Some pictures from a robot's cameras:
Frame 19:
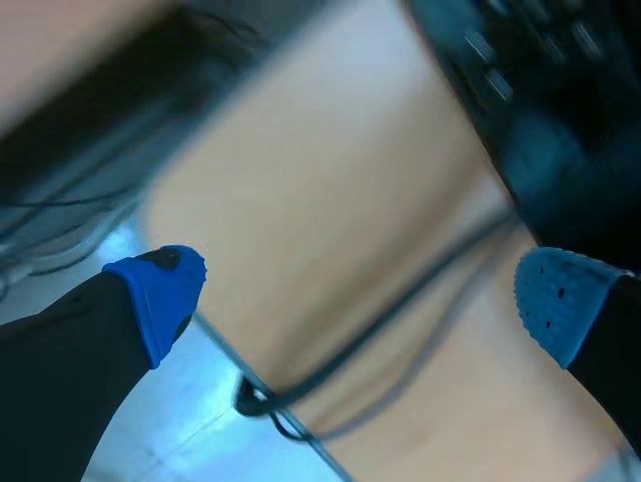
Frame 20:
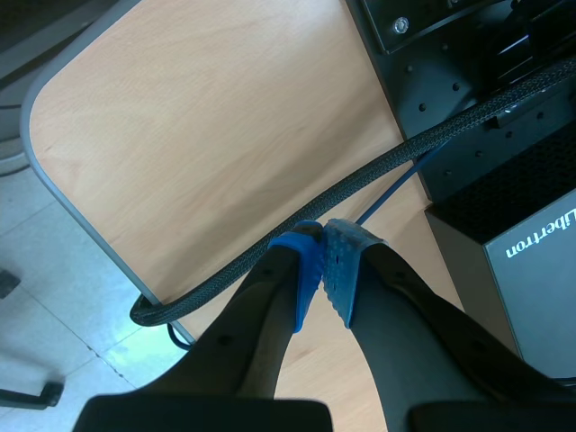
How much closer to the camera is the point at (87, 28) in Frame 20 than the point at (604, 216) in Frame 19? 3.6 inches
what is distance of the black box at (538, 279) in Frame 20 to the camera 10.1 inches
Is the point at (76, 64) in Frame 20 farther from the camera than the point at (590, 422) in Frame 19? no
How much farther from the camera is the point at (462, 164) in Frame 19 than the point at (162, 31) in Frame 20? 2.5 inches
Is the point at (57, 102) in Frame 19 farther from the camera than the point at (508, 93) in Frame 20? yes
